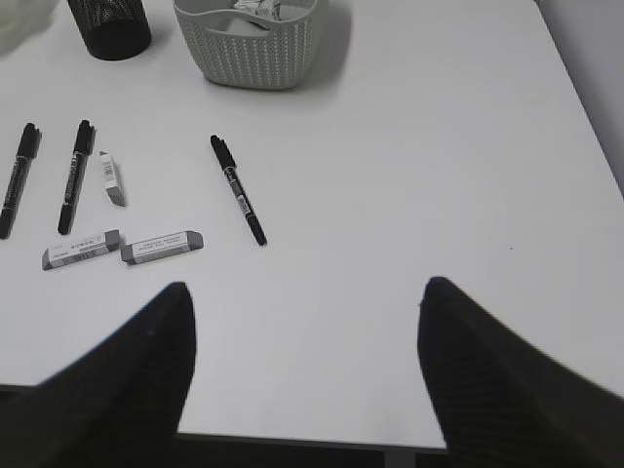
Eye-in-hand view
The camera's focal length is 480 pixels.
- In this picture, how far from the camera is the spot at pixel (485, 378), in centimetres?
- About 8.4 centimetres.
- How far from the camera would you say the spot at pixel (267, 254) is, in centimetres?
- Somewhere near 40.1 centimetres.
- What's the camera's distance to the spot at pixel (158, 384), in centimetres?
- It's roughly 9.5 centimetres from the lens.
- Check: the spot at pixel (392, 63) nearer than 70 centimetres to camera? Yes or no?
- Yes
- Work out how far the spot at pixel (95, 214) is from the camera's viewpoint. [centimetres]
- The camera is 42.9 centimetres from the spot at pixel (95, 214).
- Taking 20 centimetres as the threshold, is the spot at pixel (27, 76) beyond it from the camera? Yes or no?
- Yes
